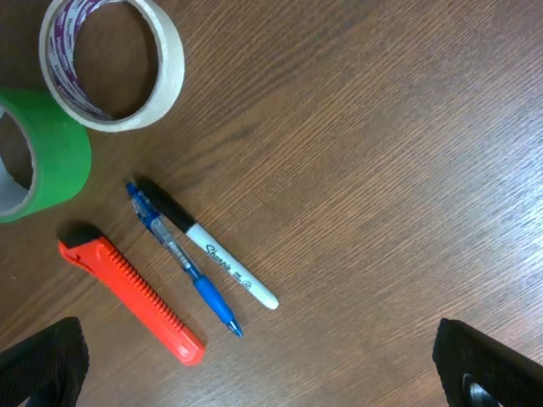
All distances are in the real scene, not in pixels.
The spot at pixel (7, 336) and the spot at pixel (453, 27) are 17.3 inches apart.
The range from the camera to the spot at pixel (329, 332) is 11.0 inches.
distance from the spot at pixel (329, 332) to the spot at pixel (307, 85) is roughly 7.1 inches
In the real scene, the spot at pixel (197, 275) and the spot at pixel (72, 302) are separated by 4.9 inches, point to point.
